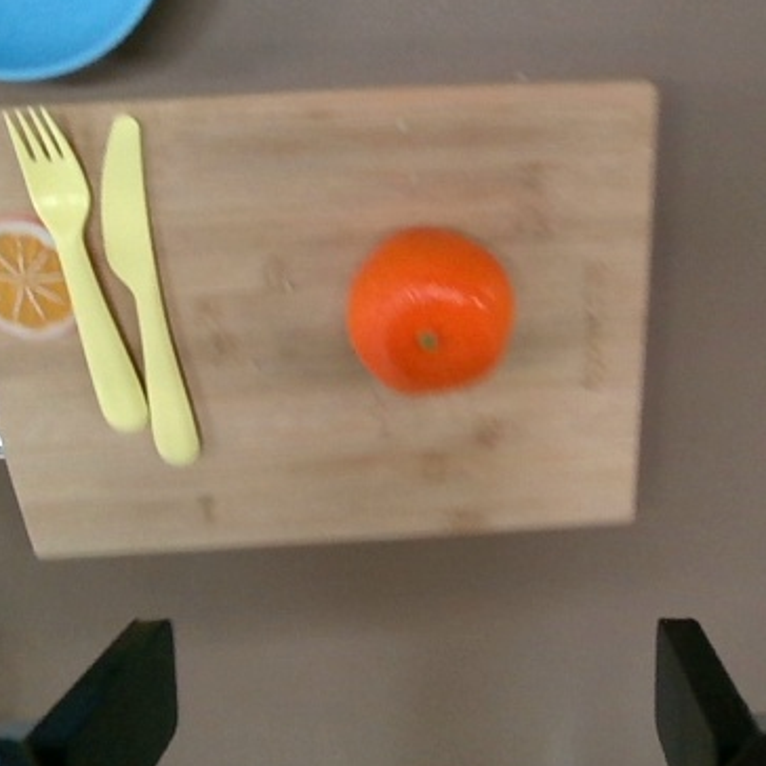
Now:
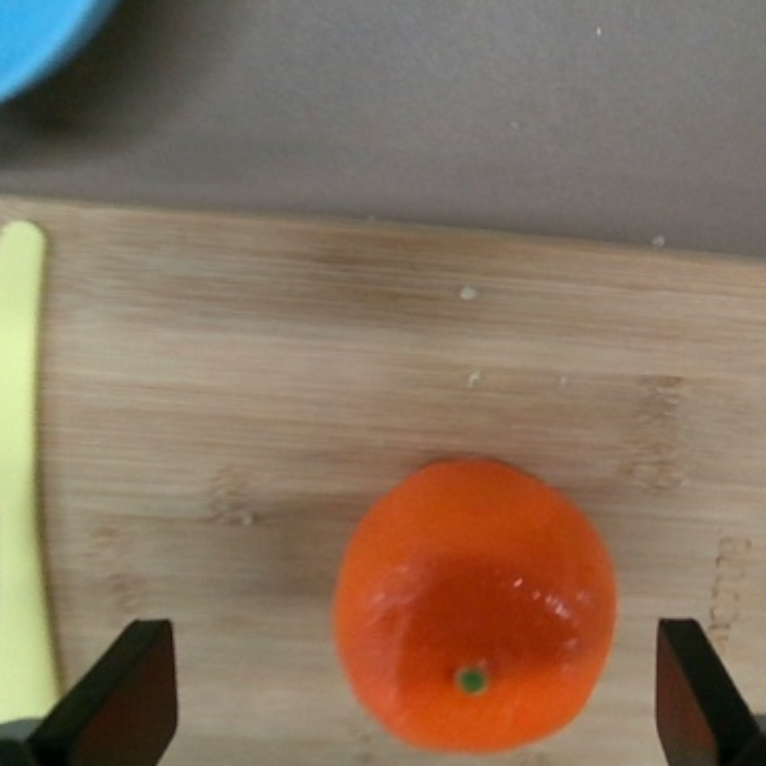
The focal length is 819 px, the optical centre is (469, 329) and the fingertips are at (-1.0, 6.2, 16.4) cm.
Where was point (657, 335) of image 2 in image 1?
[525, 138]
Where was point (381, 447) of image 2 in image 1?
[364, 230]
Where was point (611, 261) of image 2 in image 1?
[489, 95]
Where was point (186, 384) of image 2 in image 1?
[237, 206]
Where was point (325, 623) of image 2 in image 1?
[346, 349]
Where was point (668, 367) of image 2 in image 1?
[534, 157]
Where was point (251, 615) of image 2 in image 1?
[300, 349]
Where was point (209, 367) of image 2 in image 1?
[250, 194]
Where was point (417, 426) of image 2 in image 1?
[384, 214]
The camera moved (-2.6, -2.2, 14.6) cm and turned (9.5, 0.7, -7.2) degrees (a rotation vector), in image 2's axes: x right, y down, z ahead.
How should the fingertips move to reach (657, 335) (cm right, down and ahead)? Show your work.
Same point in image 1: (525, 138)
Lens distortion: small
Corrected for the turn = (525, 138) rotated by (-9.5, -0.7, 7.2) degrees = (528, 284)
Shift in x = 528 - 657 = -129 px
Pixels from centre = 528 - 469 = 59 px
Depth = (focal length * move right - pixels from centre * move ahead) / shift = (819 * (-2.6) - 59 * 14.6) / (-129) = (-2129.4 - 861.4) / (-129) = -2990.8 / (-129) = 23.2 cm
Right of the camera = (x - centre x) * depth / focal length = (657 - 469) * 23.2 / 819 = 5.3 cm
Down from the camera = (y - centre y) * depth / focal length = (335 - 329) * 23.2 / 819 = 0.2 cm
Offset = (right, down, depth) - fingertips = (5.3, 0.2, 23.2) - (-1.0, 6.2, 16.4) = (6.3, -6.0, 6.8) cm
Would closing now pinch that exact spot? no
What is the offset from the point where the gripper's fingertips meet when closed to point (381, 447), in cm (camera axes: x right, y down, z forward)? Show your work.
Same point in image 1: (364, 230)
Lens distortion: small
Corrected for the turn = (364, 230) rotated by (-9.5, -0.7, 7.2) degrees = (359, 353)
Shift in y = 353 - 447 = -94 px
Pixels from centre = 353 - 329 = 24 px
Depth = (focal length * move down - pixels from centre * move ahead) / shift = (819 * (-2.2) - 24 * 14.6) / (-94) = (-1801.8 - 350.4) / (-94) = -2152.2 / (-94) = 22.9 cm
Right of the camera = (x - centre x) * depth / focal length = (381 - 469) * 22.9 / 819 = -2.5 cm
Down from the camera = (y - centre y) * depth / focal length = (447 - 329) * 22.9 / 819 = 3.3 cm
Offset = (right, down, depth) - fingertips = (-2.5, 3.3, 22.9) - (-1.0, 6.2, 16.4) = (-1.5, -2.9, 6.5) cm
Would closing now pinch that exact spot? no
